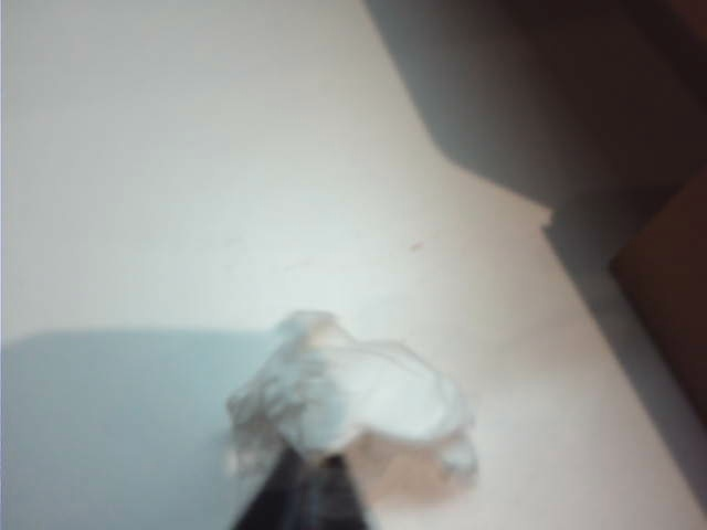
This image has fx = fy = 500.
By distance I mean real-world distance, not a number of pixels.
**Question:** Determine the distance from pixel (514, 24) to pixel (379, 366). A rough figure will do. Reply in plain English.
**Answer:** Straight line: 143 mm.

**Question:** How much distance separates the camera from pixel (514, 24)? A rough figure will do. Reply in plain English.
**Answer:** The depth is 182 mm.

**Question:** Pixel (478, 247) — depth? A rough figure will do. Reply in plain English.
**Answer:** Depth: 144 mm.

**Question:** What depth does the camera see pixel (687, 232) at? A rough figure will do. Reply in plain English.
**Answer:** Somewhere near 112 mm.

